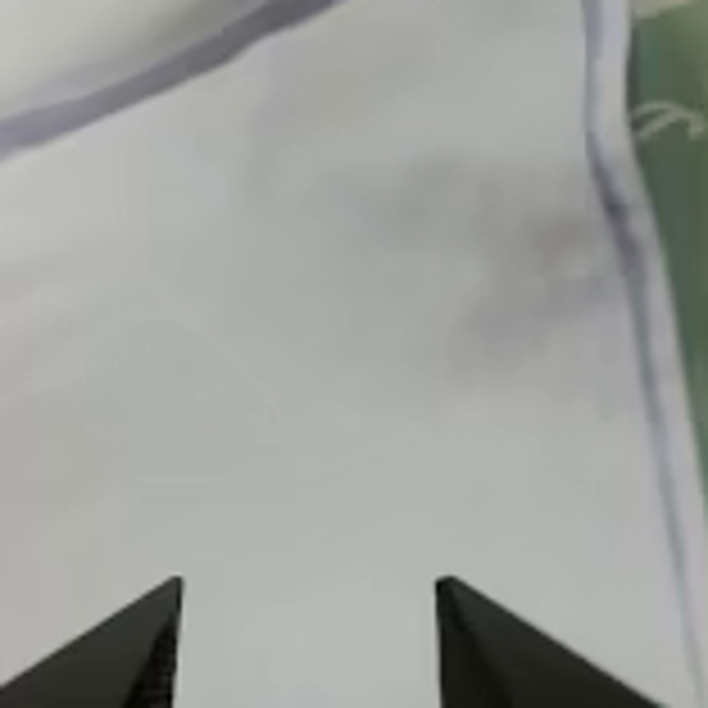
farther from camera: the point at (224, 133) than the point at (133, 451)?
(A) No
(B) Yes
A
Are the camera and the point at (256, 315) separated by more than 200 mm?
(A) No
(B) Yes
B
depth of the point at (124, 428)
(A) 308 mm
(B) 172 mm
A
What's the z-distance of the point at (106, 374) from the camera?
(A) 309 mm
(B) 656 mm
A
